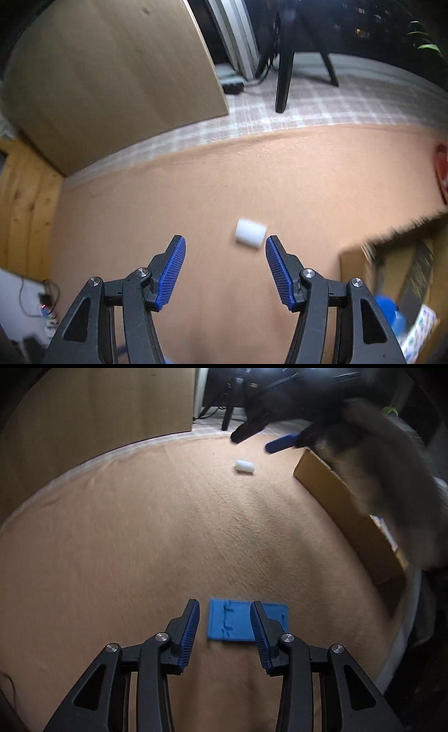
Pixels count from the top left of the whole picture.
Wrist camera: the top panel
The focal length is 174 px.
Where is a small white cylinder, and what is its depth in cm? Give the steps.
Pixel: (250, 233)
Edge pixels: (245, 246), (254, 221)
Span in the image = √((254 - 245)² + (246 - 221)²) = 27 px
Actual span ≈ 2.8 cm
Distance from the camera = focal length · actual span / span in the image = 174 · 2.8 / 27 = 18.0 cm
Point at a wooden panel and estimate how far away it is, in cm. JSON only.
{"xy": [112, 75], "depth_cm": 18.7}
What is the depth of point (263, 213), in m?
0.183
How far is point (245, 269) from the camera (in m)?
0.166
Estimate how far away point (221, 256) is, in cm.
17.9
